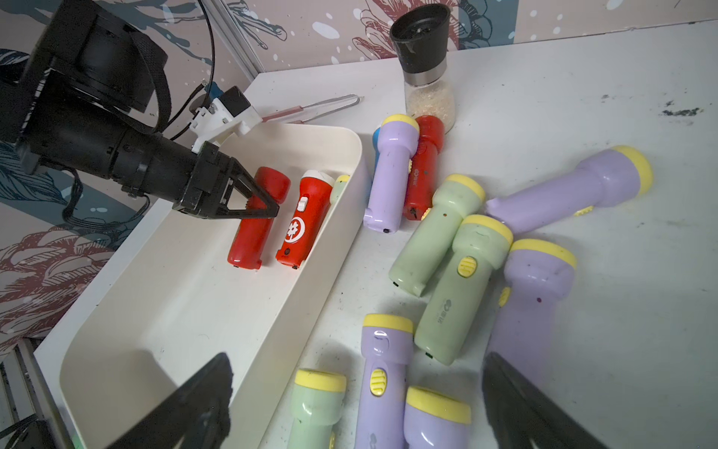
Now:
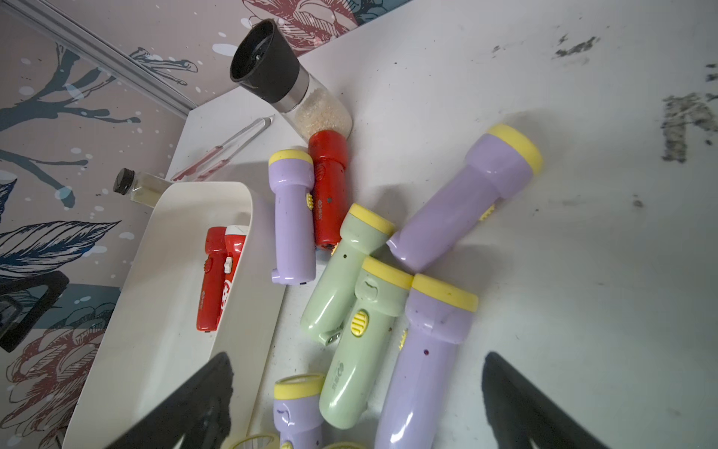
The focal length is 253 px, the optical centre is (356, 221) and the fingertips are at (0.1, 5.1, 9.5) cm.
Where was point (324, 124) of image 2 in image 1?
[440, 110]
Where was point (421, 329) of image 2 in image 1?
[531, 281]
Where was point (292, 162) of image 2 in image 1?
[409, 127]
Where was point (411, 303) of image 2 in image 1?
[518, 259]
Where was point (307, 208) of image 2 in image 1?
[407, 171]
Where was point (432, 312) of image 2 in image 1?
[546, 264]
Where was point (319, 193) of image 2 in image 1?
[416, 164]
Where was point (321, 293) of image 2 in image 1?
[418, 240]
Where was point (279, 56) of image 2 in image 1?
[439, 38]
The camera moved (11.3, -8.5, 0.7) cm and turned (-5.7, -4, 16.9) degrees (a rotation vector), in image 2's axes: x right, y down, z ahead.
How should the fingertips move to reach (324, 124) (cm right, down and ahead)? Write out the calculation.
Same point in image 1: (440, 110)
Lens distortion: small
With the camera's turn undone = (440, 110) rotated by (5.7, 4, -16.9) degrees = (422, 51)
Disparity in x = 422 - 324 = 98 px
Pixels from centre = 422 - 356 = 66 px
Depth = (focal length * move right - pixels from centre * move ahead) / disparity = (253 * 11.3 - 66 * 0.7) / 98 = (2858.9 - 46.2) / 98 = 2812.7 / 98 = 28.7 cm
Right of the camera ~ -3.7 cm
Down from the camera ~ -10.3 cm
Offset = (right, down, depth) - fingertips = (-3.7, -10.3, 28.7) - (0.1, 5.1, 9.5) = (-3.8, -15.4, 19.2) cm
Would closing now pinch that exact spot? no
